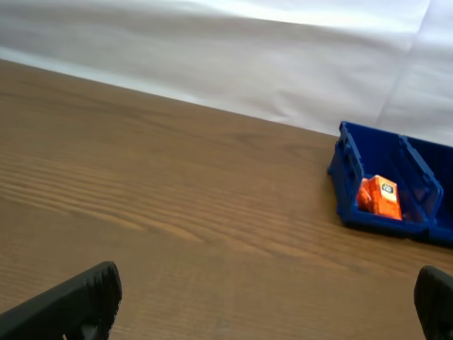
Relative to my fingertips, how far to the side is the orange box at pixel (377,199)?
12.9 centimetres to the right.
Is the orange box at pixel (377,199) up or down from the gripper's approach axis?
Down.
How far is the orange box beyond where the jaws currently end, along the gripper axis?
26.5 centimetres.
